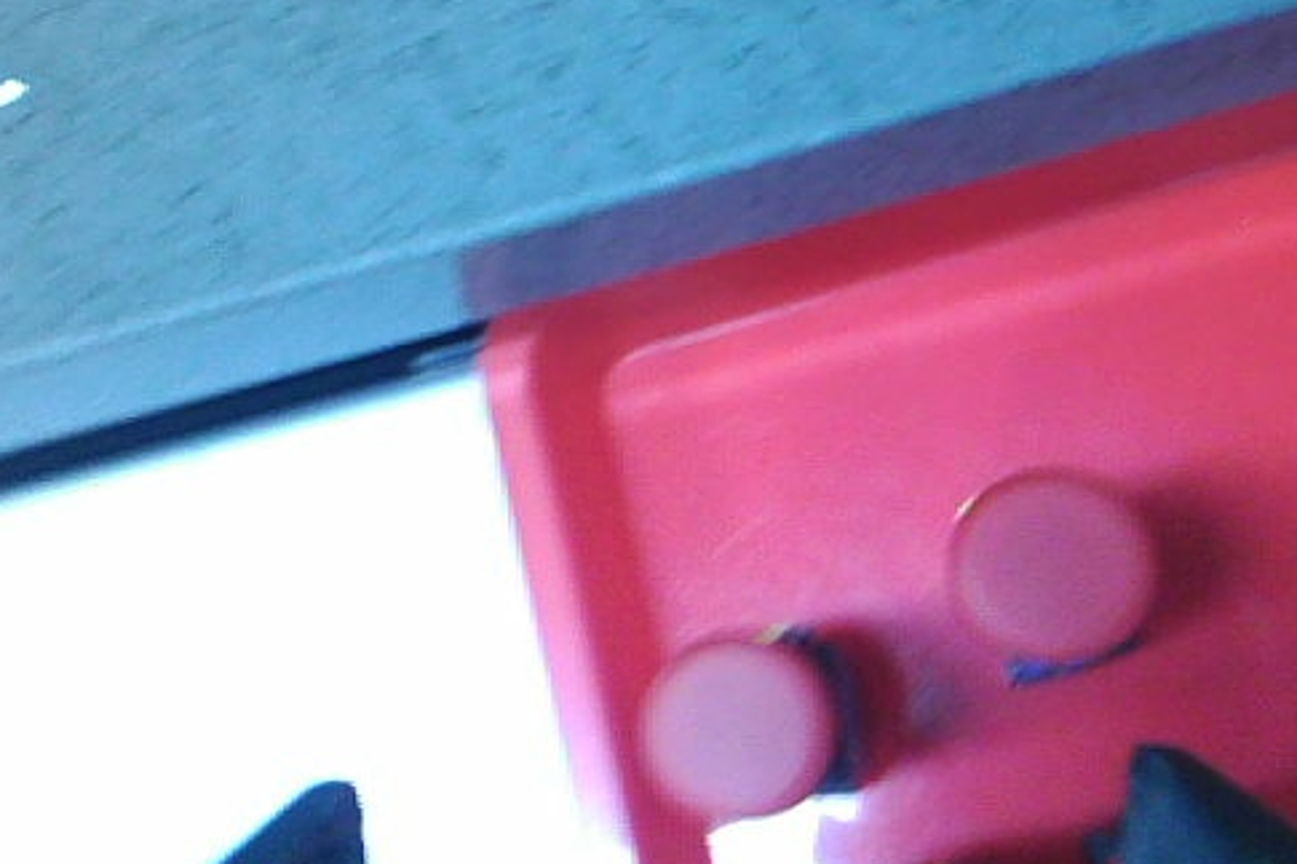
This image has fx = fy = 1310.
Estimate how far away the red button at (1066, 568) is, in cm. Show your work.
Actual size: about 3.6 cm
Opposite edges: (953, 568), (1156, 568)
Size in the image = 1156 - 953 = 203 px
Distance = focal length * actual size / size in the image = 1310 * 3.6 / 203 = 23.2 cm
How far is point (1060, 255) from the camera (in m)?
0.322
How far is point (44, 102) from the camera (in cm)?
27.5
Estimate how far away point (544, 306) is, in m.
0.315
